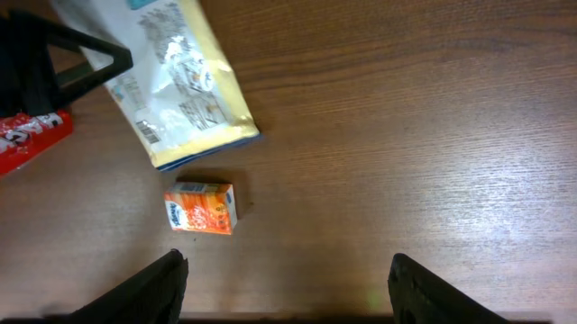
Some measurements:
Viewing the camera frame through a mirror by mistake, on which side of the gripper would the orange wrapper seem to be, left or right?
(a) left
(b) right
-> (b) right
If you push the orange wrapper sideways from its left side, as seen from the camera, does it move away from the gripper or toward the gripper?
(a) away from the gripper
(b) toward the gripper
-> (b) toward the gripper
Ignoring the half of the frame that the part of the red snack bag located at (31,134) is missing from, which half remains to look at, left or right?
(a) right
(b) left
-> (b) left
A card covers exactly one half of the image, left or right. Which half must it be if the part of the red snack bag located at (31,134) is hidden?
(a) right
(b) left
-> (b) left
